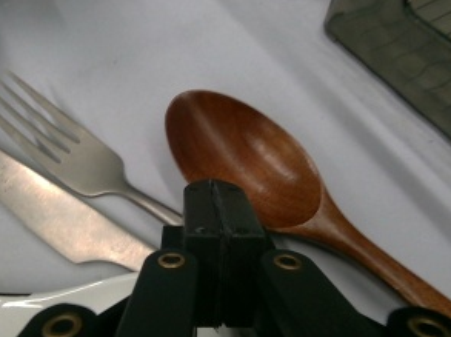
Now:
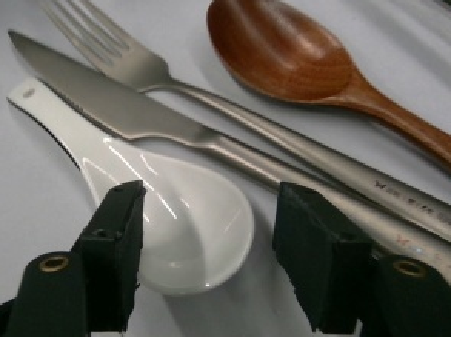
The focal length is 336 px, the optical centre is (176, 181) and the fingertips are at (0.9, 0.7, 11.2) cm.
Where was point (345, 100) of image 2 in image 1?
[314, 231]
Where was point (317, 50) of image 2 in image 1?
[285, 167]
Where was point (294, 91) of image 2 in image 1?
[260, 213]
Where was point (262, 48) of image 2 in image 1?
[225, 157]
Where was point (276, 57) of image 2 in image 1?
[240, 170]
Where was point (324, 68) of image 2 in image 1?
[291, 189]
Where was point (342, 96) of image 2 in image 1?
[310, 225]
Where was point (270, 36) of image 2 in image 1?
[235, 145]
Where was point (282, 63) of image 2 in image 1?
[246, 178]
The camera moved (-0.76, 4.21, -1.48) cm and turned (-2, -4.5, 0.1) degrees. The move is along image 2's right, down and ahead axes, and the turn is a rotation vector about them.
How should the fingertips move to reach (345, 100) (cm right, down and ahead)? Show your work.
Same point in image 1: (314, 231)
Lens distortion: small
Corrected for the turn = (314, 231) rotated by (2, 4.5, -0.1) degrees = (345, 220)
Parallax in y = 220 - 100 = 120 px
Pixels from centre = 220 - 181 = 39 px
Depth = (focal length * move down - pixels from centre * move ahead) / parallax = (336 * 4.21 - 39 * (-1.48)) / 120 = (1414.56 - (-57.72)) / 120 = 1472.28 / 120 = 12.3 cm
Right of the camera = (x - centre x) * depth / focal length = (345 - 176) * 12.3 / 336 = 6.2 cm
Down from the camera = (y - centre y) * depth / focal length = (100 - 181) * 12.3 / 336 = -3.0 cm
Offset = (right, down, depth) - fingertips = (6.2, -3.0, 12.3) - (0.9, 0.7, 11.2) = (5.3, -3.7, 1.1) cm
Between the fingers? no
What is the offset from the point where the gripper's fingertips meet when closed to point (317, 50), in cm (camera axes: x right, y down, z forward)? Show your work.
Same point in image 1: (285, 167)
Lens distortion: small
Corrected for the turn = (285, 167) rotated by (2, 4.5, -0.1) degrees = (315, 154)
Parallax in y = 154 - 50 = 104 px
Pixels from centre = 154 - 181 = -27 px
Depth = (focal length * move down - pixels from centre * move ahead) / parallax = (336 * 4.21 - (-27) * (-1.48)) / 104 = (1414.56 - 39.96) / 104 = 1374.6 / 104 = 13.2 cm
Right of the camera = (x - centre x) * depth / focal length = (317 - 176) * 13.2 / 336 = 5.5 cm
Down from the camera = (y - centre y) * depth / focal length = (50 - 181) * 13.2 / 336 = -5.1 cm
Offset = (right, down, depth) - fingertips = (5.5, -5.1, 13.2) - (0.9, 0.7, 11.2) = (4.6, -5.8, 2.0) cm
Between the fingers? no
